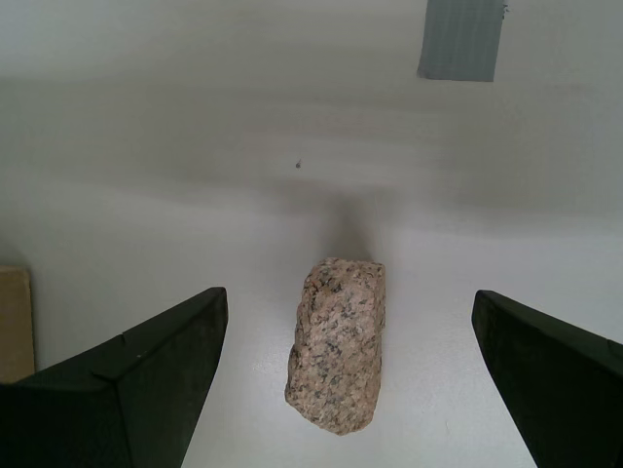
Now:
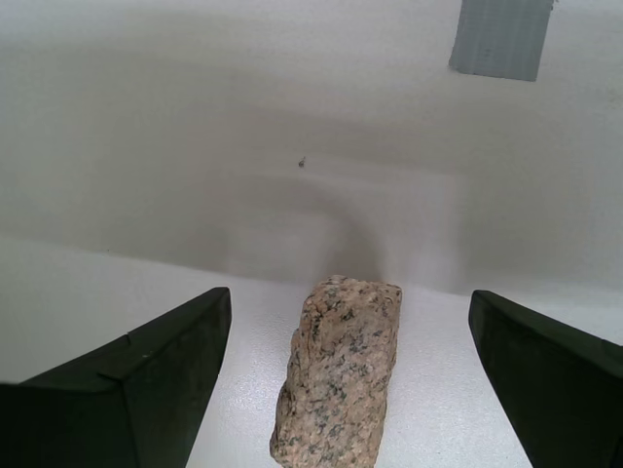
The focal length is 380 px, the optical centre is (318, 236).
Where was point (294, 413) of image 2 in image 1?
[301, 366]
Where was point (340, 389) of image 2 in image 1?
[336, 347]
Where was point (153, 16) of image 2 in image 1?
[165, 49]
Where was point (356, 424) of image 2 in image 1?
[352, 375]
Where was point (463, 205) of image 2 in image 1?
[437, 191]
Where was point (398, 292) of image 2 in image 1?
[379, 269]
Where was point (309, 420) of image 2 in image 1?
[313, 371]
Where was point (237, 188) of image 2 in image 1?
[246, 189]
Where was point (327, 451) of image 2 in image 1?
[330, 397]
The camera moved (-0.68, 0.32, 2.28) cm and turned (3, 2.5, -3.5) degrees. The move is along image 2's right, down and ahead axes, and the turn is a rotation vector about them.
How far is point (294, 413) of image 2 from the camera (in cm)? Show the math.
In image 1: (301, 366)
Lens distortion: small
Without the rotation = (301, 366) rotated by (-3, -2.5, 3.5) degrees = (275, 387)
Parallax in y = 387 - 413 = -26 px
Pixels from centre = 387 - 236 = 151 px
Depth = (focal length * move down - pixels from centre * move ahead) / parallax = (380 * 0.32 - 151 * 2.28) / (-26) = (121.6 - 344.28) / (-26) = -222.68 / (-26) = 8.6 cm
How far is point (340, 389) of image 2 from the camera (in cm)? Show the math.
In image 1: (336, 347)
Lens distortion: small
Without the rotation = (336, 347) rotated by (-3, -2.5, 3.5) degrees = (312, 369)
Parallax in x = 312 - 340 = -28 px
Pixels from centre = 312 - 318 = -6 px
Depth = (focal length * move right - pixels from centre * move ahead) / parallax = (380 * (-0.68) - (-6) * 2.28) / (-28) = (-258.4 - (-13.68)) / (-28) = -244.72 / (-28) = 8.7 cm
